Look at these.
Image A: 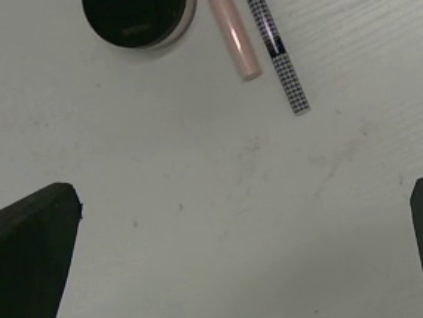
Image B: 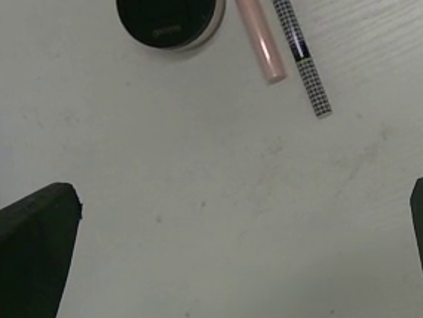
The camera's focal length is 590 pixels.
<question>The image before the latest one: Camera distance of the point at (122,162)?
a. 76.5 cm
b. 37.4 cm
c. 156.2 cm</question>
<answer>b</answer>
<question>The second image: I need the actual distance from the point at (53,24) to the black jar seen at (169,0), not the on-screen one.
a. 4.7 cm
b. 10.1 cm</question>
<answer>b</answer>
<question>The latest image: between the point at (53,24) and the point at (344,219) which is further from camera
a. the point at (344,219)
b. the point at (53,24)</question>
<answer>b</answer>
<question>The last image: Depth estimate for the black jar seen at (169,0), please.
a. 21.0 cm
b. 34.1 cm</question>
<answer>b</answer>
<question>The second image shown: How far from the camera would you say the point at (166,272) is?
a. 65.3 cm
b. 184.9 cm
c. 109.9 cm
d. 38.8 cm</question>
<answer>d</answer>
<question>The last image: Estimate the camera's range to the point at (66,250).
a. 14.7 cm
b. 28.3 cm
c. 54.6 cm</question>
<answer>a</answer>
